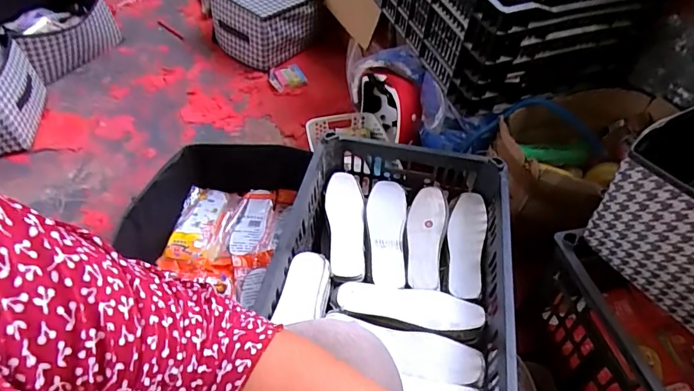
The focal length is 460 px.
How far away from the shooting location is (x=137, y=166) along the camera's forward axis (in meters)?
1.242

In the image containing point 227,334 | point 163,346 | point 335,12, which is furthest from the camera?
point 335,12

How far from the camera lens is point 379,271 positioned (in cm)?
75.5

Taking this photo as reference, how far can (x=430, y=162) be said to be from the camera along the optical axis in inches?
33.81

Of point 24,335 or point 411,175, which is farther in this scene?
point 411,175

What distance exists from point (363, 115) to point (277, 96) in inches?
14.89

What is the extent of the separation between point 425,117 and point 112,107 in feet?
3.446

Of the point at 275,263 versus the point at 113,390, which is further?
the point at 275,263

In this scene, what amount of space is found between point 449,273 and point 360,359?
0.447 metres

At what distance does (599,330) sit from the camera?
2.175 feet

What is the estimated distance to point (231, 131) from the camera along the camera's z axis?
1359mm

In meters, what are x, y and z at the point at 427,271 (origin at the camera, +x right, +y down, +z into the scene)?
(0.136, 0.129, 0.768)

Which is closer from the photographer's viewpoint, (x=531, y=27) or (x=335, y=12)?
(x=531, y=27)

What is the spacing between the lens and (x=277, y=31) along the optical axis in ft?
4.999

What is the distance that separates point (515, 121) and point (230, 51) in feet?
3.798

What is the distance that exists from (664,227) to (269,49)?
1.326m

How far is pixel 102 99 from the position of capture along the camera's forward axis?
1505 millimetres

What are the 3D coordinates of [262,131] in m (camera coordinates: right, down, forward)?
(-0.248, -0.188, 1.344)

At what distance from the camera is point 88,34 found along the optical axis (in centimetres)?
170.9

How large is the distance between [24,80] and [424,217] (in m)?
1.235

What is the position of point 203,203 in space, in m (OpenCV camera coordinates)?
(-0.325, 0.020, 1.039)

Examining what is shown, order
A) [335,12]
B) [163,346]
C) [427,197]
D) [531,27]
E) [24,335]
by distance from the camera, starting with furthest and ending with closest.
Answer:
[335,12]
[427,197]
[531,27]
[163,346]
[24,335]

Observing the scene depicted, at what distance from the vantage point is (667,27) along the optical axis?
91.8 centimetres
